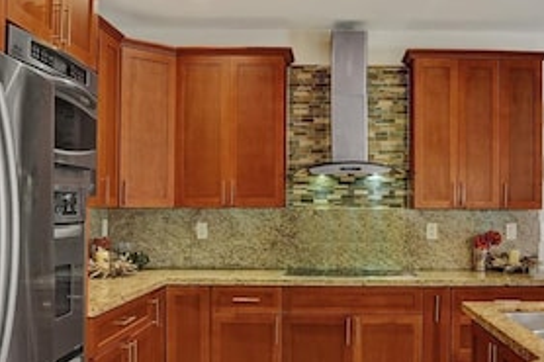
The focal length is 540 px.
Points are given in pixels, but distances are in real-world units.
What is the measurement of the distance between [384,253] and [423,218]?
1.31 feet

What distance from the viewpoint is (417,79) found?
3.77 m

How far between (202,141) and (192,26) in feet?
3.13

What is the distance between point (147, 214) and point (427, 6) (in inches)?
98.7

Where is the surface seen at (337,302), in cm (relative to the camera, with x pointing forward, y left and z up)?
(345, -44, -78)

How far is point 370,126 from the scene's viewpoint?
407cm

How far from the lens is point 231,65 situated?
3906 mm

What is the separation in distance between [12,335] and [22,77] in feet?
2.31

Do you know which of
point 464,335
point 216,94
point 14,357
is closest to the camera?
point 14,357

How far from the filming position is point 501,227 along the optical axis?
395 cm

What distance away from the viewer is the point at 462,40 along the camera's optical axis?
13.4 ft

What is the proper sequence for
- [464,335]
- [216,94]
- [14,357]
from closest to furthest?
[14,357], [464,335], [216,94]

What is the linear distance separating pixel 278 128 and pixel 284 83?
1.06 feet

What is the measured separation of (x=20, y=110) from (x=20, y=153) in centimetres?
12

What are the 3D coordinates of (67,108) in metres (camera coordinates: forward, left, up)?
(2.20, 0.76, 0.27)

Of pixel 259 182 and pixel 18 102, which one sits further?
pixel 259 182

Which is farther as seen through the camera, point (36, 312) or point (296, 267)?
point (296, 267)

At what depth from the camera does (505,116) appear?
12.1ft

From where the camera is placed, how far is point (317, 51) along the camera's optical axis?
4144mm

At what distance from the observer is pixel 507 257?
3.80 metres

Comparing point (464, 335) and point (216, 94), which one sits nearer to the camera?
point (464, 335)

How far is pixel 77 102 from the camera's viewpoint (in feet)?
7.29

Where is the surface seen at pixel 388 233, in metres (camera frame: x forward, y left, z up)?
(4.02, -0.90, -0.40)
